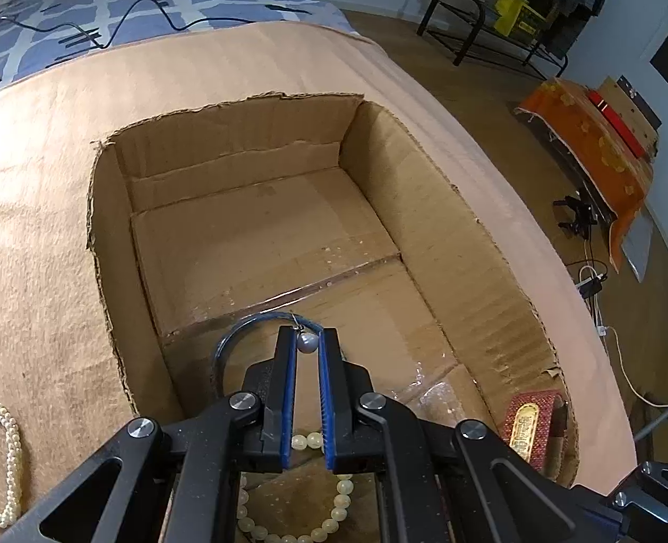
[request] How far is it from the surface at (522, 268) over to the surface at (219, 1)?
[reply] ~58.5 cm
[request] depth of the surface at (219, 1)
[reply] ~38.5 cm
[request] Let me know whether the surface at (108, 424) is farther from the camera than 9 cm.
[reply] yes
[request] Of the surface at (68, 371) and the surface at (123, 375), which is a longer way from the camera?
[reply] the surface at (68, 371)
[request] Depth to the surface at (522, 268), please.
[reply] ~26.2 cm
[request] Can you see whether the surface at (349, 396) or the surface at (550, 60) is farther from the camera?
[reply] the surface at (550, 60)
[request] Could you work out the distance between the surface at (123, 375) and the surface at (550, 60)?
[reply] ~298.2 cm
